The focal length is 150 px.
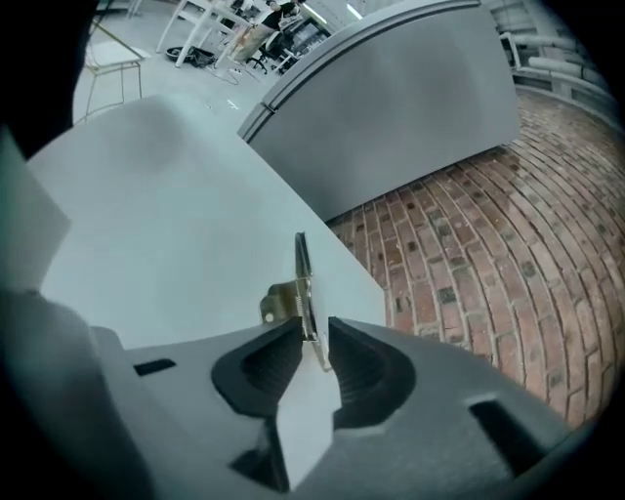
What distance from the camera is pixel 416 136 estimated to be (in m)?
0.36

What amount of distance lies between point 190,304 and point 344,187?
0.59 m

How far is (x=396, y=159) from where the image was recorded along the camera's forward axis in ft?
1.43

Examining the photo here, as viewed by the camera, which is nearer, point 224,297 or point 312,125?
point 224,297

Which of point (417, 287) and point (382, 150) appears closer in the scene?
point (417, 287)

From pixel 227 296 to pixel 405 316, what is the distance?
0.41m

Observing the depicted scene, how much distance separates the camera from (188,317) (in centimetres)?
8.8

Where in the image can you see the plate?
(302, 274)

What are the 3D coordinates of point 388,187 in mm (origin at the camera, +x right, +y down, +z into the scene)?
(292, -236, 526)

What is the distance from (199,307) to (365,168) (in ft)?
1.93

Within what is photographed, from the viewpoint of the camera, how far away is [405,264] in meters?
0.41

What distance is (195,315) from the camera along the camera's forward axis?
0.301 feet

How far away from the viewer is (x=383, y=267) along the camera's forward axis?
460 millimetres

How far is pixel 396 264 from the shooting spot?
0.43m

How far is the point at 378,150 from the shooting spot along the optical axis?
427 millimetres

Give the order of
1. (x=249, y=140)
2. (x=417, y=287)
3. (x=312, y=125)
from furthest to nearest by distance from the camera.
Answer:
(x=249, y=140) → (x=312, y=125) → (x=417, y=287)

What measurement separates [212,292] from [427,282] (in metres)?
0.46

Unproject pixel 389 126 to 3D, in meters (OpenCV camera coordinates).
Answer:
(0.235, -0.377, 0.357)
